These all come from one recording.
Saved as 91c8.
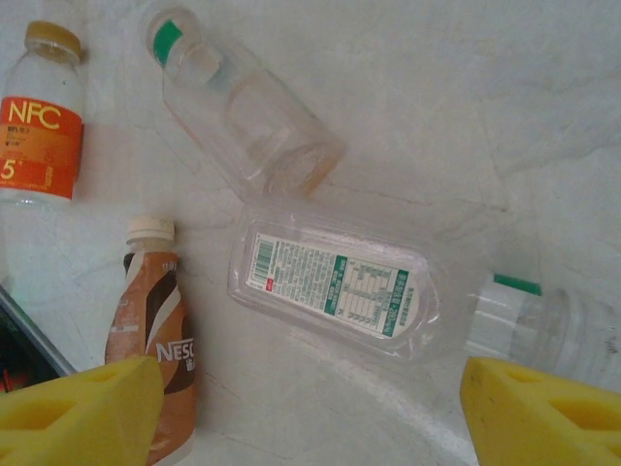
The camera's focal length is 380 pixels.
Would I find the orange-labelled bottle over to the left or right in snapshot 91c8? Left.
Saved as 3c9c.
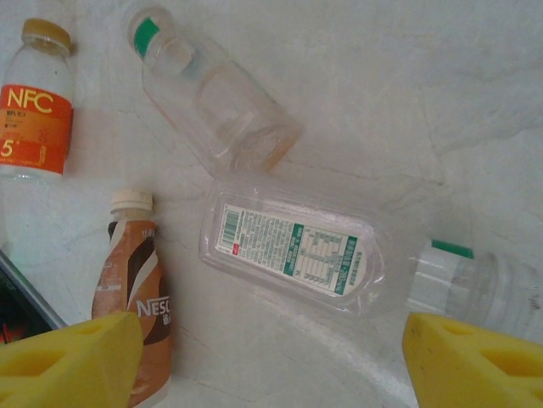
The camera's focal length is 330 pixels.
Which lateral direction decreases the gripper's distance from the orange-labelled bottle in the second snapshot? Left.
